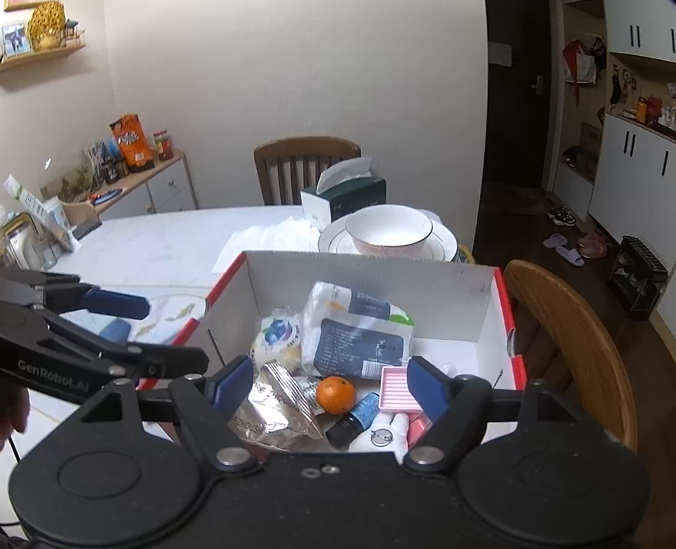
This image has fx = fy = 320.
depth check: the spot at (184, 84) vs the spot at (221, 212), which is farther
Answer: The spot at (184, 84).
depth check: the spot at (602, 275) vs the spot at (410, 53), which is farther
Answer: The spot at (602, 275).
depth check: the spot at (386, 425) vs the spot at (202, 127), which is farther
Answer: The spot at (202, 127).
Range to the spot at (164, 112), in cm?
Answer: Around 120.0cm.
distance from the spot at (184, 84) to the spot at (164, 112), in cm?
Answer: Around 16.7cm.
